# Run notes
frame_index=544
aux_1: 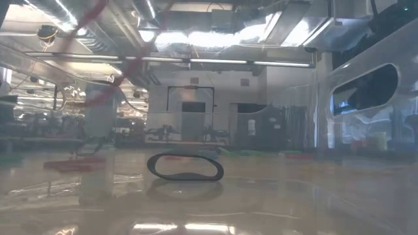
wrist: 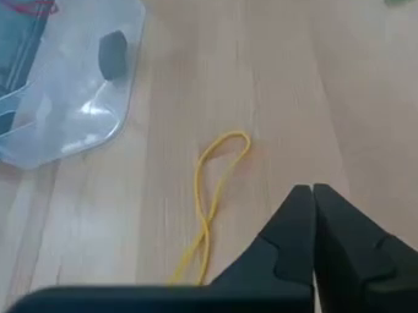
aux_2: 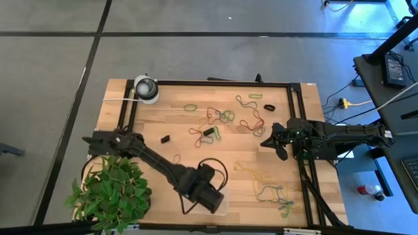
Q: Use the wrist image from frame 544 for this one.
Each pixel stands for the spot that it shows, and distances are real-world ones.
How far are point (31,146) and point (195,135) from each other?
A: 15.2 centimeters.
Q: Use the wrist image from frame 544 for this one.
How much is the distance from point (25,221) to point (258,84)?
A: 22.1 centimeters.
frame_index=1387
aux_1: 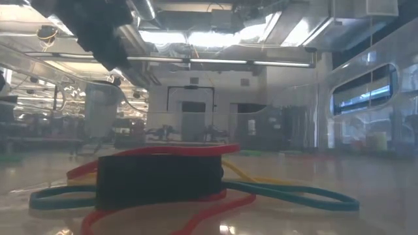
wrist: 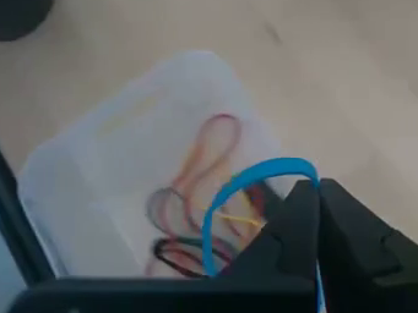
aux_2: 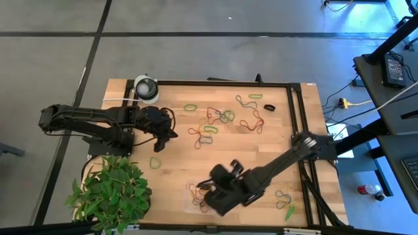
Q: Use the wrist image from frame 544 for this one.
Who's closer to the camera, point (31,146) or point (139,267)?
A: Point (139,267).
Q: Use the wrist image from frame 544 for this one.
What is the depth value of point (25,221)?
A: 35.0 centimeters.
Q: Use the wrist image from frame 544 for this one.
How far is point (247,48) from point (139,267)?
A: 17.9 centimeters.
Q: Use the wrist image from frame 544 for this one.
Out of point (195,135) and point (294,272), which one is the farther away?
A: Point (195,135).
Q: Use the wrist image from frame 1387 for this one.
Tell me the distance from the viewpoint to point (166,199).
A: 30.2 centimeters.
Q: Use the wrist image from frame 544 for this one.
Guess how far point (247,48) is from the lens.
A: 31.2 centimeters.
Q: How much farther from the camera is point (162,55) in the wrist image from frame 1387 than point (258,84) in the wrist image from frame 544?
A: 4.4 centimeters.
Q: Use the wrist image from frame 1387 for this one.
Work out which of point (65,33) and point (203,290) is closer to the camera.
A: Point (203,290).
